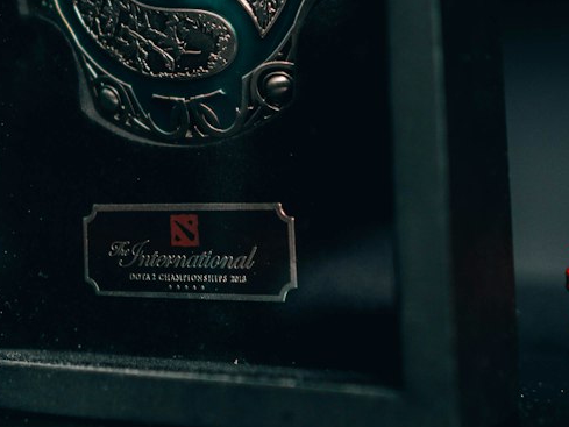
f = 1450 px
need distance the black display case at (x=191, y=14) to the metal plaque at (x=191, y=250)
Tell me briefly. About 6.1 cm, straight-line.
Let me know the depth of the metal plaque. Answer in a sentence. The depth is 36.9 cm.
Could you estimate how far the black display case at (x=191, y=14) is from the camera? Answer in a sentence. I'd estimate 37.9 cm.
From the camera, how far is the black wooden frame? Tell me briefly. 31.5 cm, roughly.
